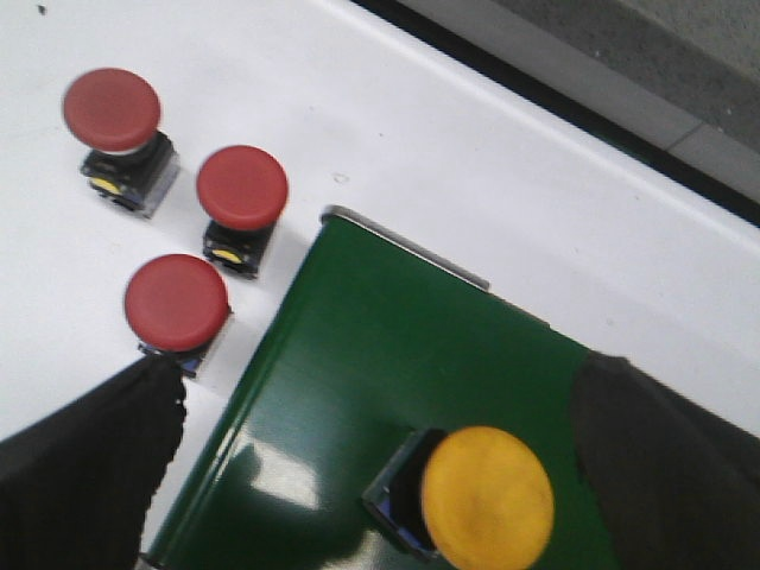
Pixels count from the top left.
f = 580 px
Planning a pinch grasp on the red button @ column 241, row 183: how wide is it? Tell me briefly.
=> The red button @ column 241, row 183 is roughly 37 millimeters across.
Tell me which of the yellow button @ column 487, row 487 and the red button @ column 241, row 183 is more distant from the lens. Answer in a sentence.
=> For the yellow button @ column 487, row 487 versus the red button @ column 241, row 183, the deeper object is the red button.
